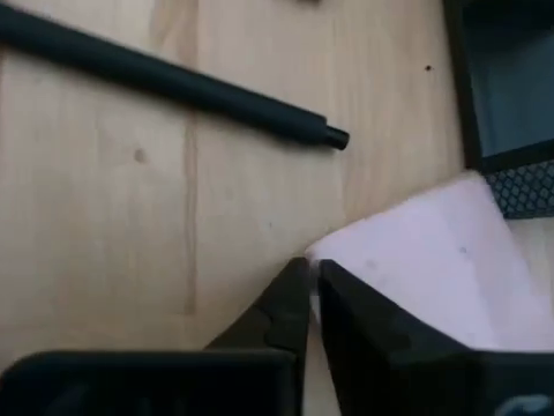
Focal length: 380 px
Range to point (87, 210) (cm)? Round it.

Point (87, 210) has a depth from the camera of 8 cm.

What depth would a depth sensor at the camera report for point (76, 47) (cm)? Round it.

The estimated depth of point (76, 47) from the camera is 8 cm.

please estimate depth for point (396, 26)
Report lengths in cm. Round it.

From where the picture was taken, point (396, 26) is about 12 cm away.

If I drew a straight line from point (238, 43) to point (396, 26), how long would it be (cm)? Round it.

A straight line from point (238, 43) to point (396, 26) would be 5 cm long.

